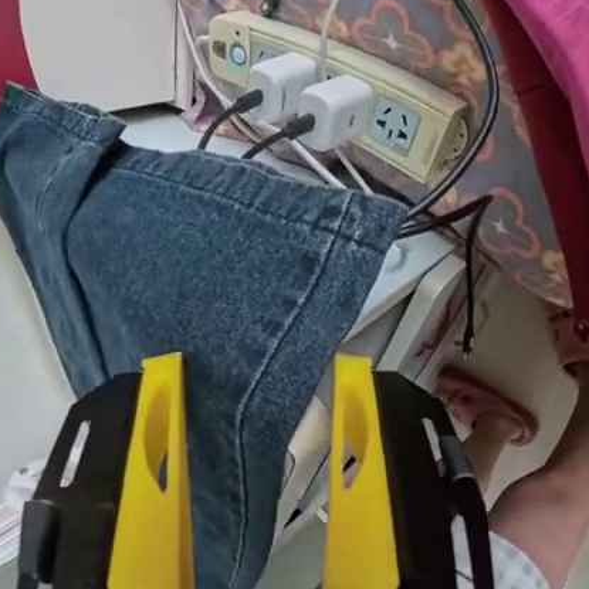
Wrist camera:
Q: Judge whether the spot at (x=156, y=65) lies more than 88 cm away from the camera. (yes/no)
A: No.
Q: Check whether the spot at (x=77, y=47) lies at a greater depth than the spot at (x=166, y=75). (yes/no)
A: No.
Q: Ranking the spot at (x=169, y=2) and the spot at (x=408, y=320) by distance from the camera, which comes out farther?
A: The spot at (x=169, y=2).
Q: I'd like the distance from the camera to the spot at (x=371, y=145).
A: Approximately 36.6 cm.
